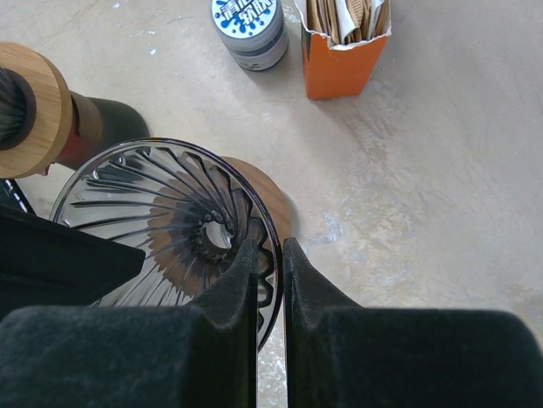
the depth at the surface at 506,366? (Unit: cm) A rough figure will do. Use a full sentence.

The surface at 506,366 has a depth from the camera of 3 cm.

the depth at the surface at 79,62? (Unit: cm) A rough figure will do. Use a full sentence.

The surface at 79,62 has a depth from the camera of 40 cm.

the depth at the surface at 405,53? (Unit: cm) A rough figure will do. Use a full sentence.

The surface at 405,53 has a depth from the camera of 35 cm.

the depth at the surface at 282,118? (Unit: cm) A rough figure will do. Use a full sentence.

The surface at 282,118 has a depth from the camera of 37 cm.

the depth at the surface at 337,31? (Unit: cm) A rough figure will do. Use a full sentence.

The surface at 337,31 has a depth from the camera of 24 cm.

